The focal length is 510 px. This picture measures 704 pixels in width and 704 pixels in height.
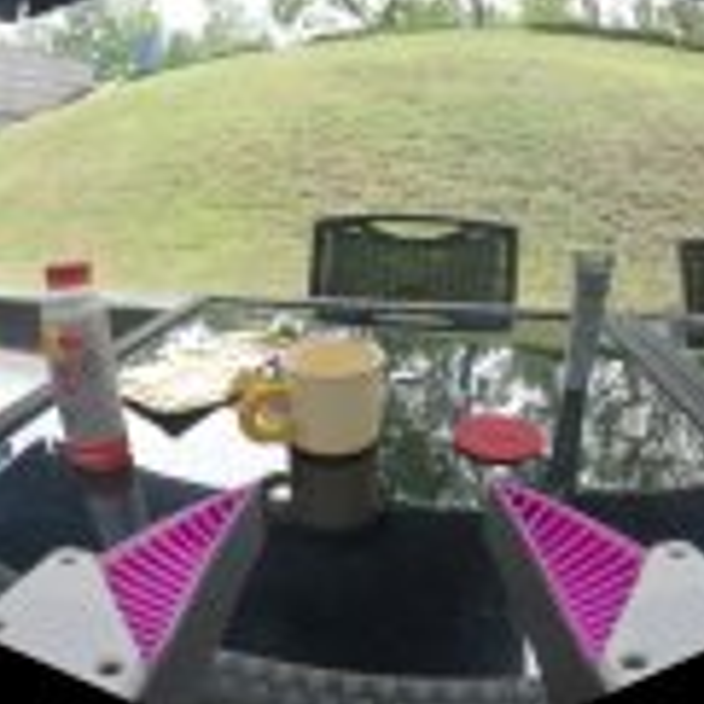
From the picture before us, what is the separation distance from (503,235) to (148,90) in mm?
5103

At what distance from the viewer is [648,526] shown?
1.056 ft

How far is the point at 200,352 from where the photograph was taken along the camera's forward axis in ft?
2.187

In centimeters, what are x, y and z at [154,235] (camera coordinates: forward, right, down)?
(341.6, -143.5, -80.9)

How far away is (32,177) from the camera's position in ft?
13.623

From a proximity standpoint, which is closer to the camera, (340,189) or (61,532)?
(61,532)

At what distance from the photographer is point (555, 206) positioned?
3.193 m

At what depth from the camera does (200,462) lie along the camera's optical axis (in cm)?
43.2

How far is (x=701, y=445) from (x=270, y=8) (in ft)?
17.949

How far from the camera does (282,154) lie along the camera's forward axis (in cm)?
379.2

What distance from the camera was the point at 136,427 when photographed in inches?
18.89

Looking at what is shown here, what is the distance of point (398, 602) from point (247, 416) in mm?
196

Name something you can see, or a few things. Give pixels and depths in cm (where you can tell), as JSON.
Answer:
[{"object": "yellow mug", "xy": [322, 398], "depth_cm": 41.1}, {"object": "dark glass table", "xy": [2, 514]}, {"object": "small red round lid", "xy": [497, 433], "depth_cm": 47.4}, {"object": "lawn", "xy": [468, 136], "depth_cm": 368.4}]

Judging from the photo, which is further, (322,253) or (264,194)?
(264,194)

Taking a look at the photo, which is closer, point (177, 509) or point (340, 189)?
point (177, 509)

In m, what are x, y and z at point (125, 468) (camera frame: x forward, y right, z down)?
(0.411, -0.199, 0.107)

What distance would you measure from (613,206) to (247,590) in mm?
3618

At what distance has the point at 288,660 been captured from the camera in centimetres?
23.8
